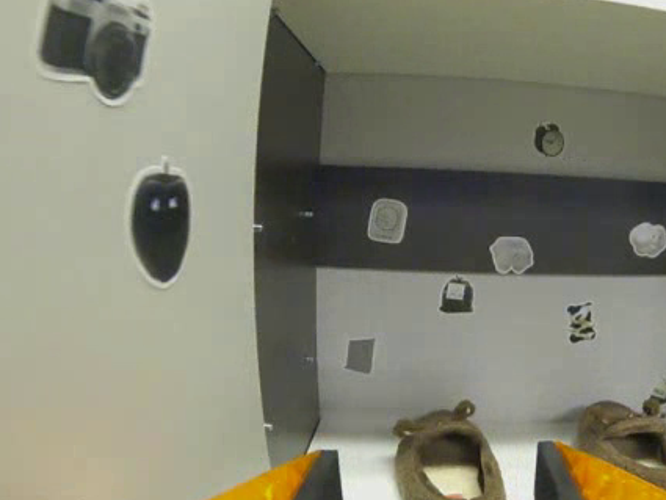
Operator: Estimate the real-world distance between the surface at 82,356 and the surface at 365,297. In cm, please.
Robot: 41.6
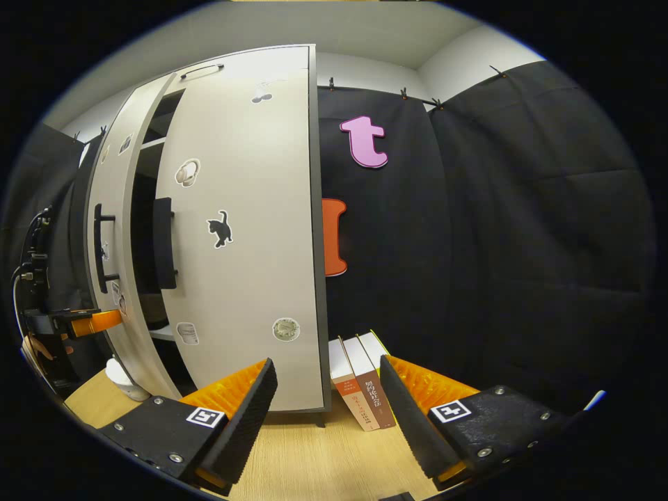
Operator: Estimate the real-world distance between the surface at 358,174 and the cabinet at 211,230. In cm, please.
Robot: 73.1
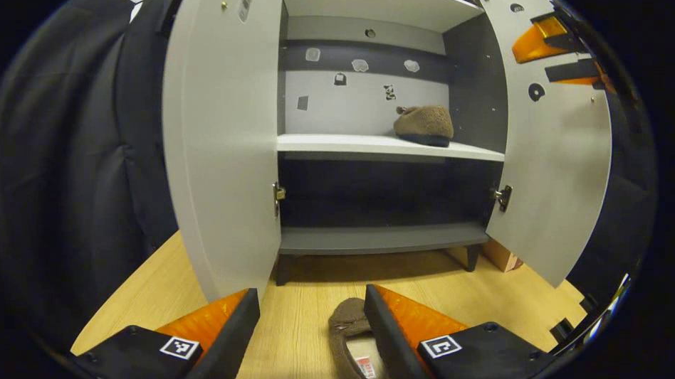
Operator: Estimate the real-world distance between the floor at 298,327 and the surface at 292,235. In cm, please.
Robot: 21.0
